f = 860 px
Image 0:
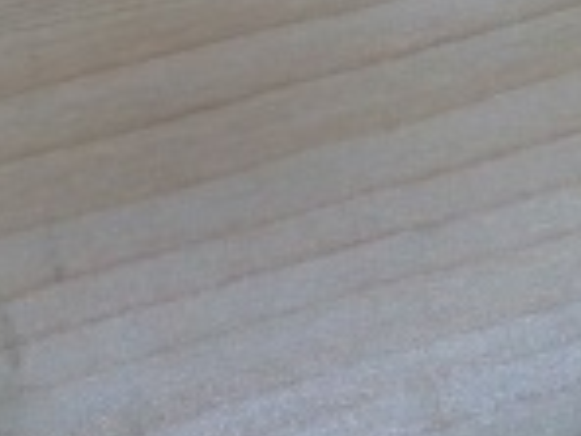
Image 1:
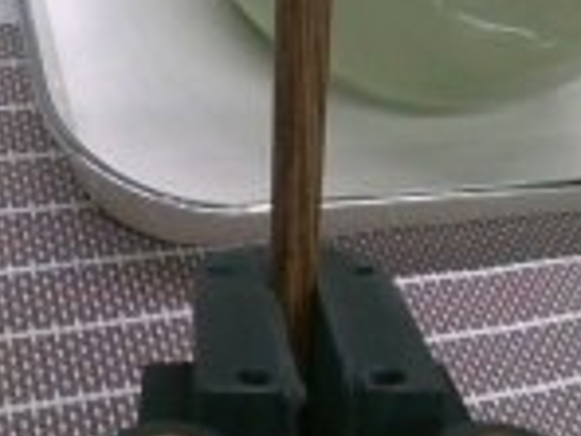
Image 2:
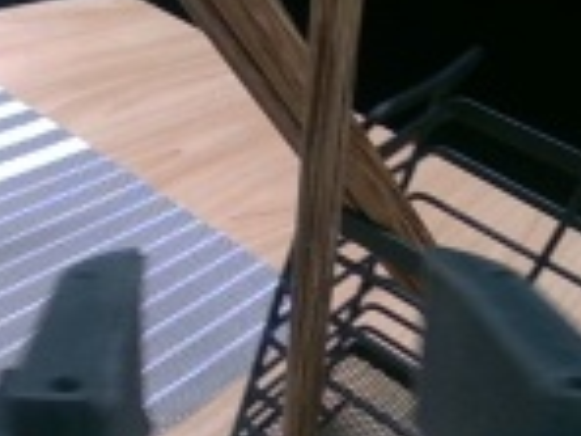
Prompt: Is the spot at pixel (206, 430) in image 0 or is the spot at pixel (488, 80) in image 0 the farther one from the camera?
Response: The spot at pixel (488, 80) in image 0.

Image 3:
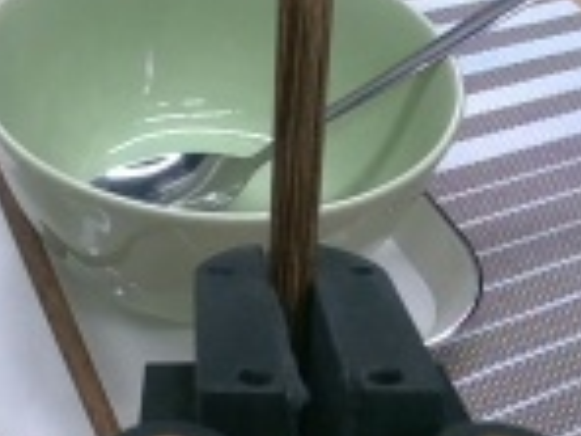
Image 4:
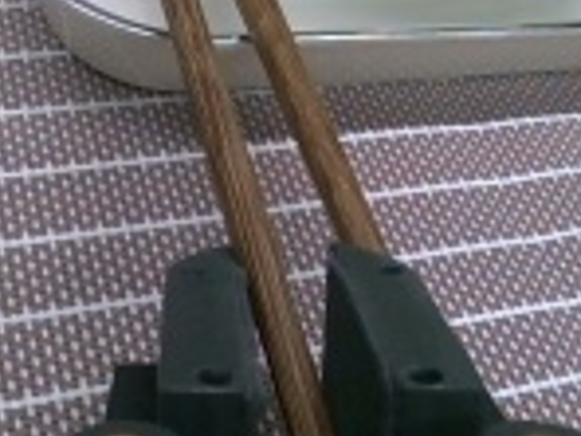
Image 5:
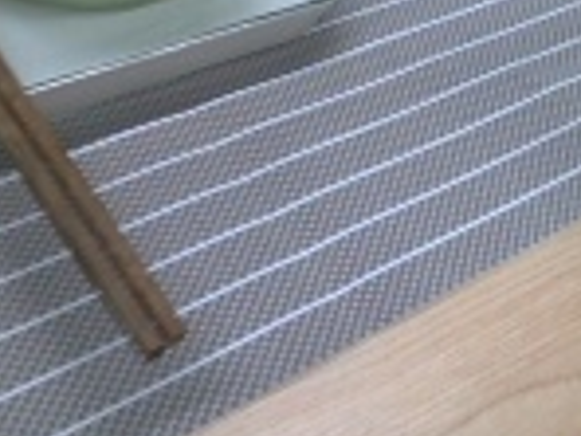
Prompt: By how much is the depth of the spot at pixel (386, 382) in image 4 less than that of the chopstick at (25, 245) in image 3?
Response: 143 mm.

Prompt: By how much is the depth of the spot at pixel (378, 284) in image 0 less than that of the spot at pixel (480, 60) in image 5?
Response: 144 mm.

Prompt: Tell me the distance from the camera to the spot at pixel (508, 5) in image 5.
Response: ~283 mm.

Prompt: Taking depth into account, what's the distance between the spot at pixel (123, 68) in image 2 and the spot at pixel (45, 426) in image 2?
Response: ~461 mm.

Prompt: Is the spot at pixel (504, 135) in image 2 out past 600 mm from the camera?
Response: No.

